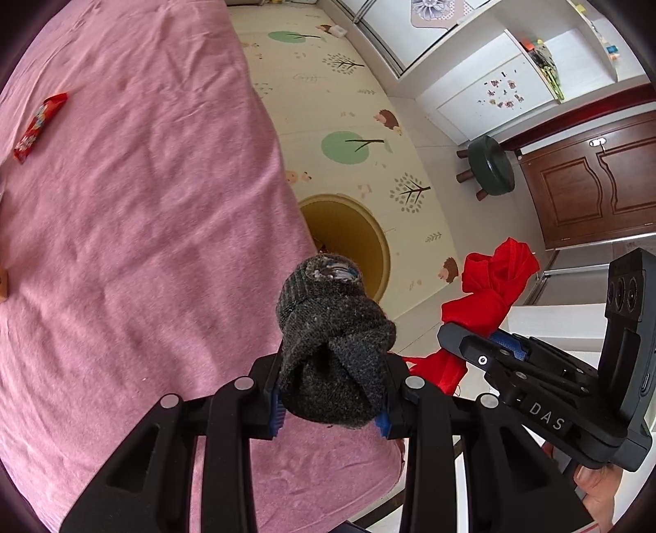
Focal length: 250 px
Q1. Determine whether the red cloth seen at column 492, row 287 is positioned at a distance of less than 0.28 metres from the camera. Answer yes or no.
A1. yes

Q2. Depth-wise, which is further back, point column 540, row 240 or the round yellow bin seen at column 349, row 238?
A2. point column 540, row 240

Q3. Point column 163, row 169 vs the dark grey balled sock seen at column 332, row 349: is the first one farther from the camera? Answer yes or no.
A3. yes

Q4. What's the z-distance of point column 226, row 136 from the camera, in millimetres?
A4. roughly 222 millimetres

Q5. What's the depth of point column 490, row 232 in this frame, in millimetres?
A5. roughly 1281 millimetres

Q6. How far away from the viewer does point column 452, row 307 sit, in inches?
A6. roughly 6.1 inches

